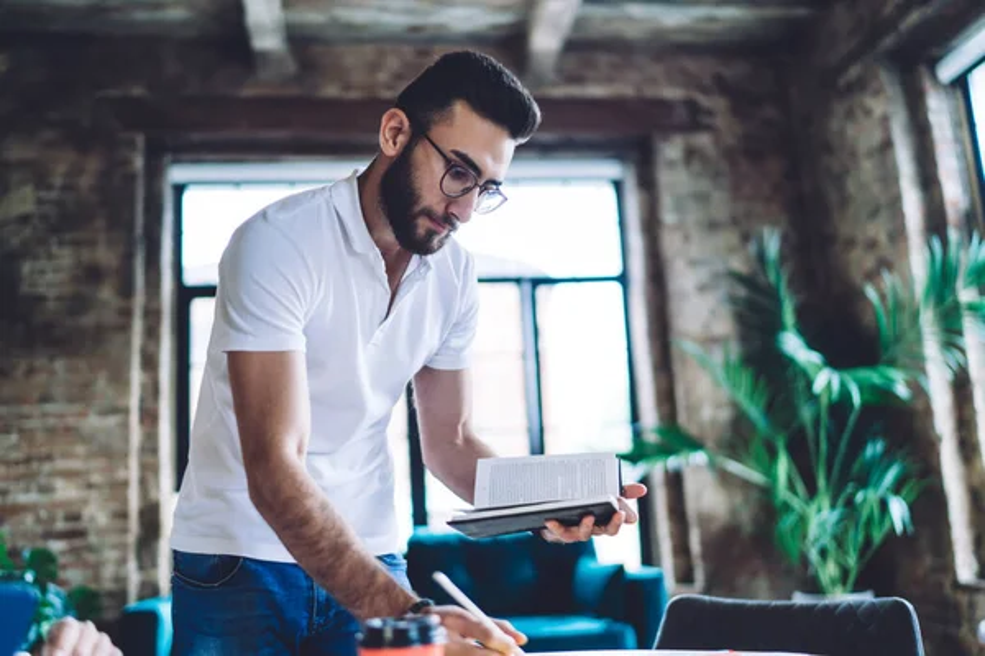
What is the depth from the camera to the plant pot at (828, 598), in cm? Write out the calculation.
Opposite edges: (791, 597), (875, 596)
True size across the view ≈ 37.1 cm
Size in the image = √((875 − 791)² + (597 − 596)²) = 84 px
Focal length ≈ 920 px
Distance from the camera = focal length × true size / size in the image = 920 × 37.1 / 84 = 406.3 cm
